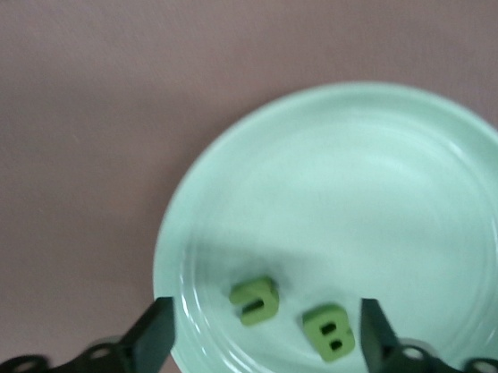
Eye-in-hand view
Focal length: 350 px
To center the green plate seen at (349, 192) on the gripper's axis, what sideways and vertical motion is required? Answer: 4.2 centimetres right / 5.9 centimetres up
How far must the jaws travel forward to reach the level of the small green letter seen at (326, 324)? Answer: 2.7 centimetres
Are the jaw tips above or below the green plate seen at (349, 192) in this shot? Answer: below
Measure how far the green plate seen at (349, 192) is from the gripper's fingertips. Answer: 7.6 centimetres
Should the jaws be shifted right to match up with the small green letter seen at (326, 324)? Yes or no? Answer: yes
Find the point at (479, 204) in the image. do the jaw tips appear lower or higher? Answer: lower
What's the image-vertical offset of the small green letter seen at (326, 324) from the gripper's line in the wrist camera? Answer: 1.5 centimetres down
